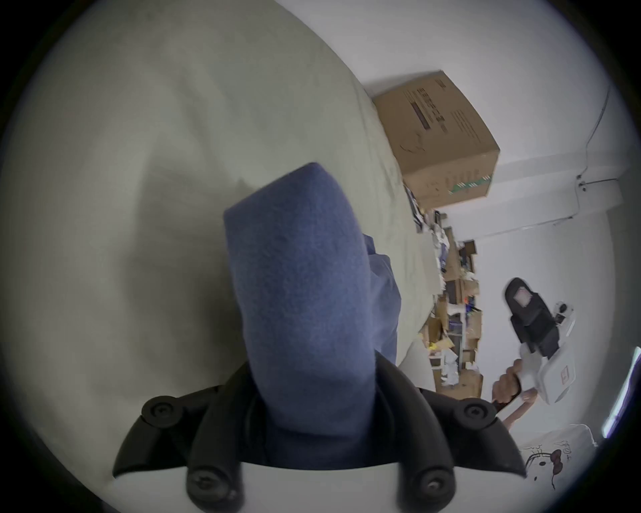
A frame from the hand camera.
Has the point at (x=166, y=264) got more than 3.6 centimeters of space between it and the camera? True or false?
True.

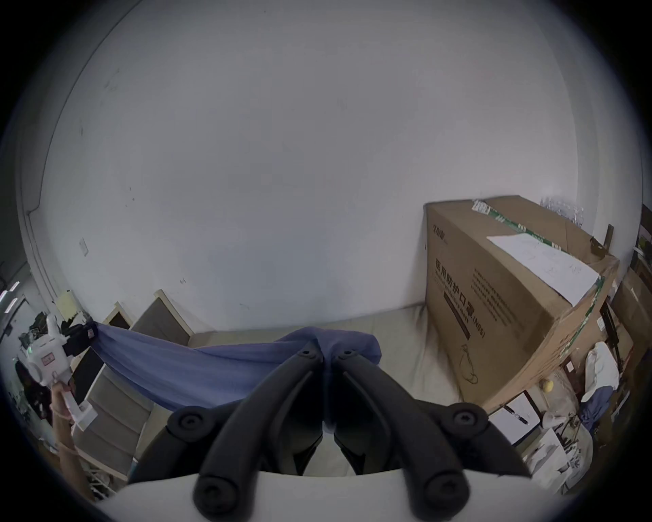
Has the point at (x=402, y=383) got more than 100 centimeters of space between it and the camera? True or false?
False.

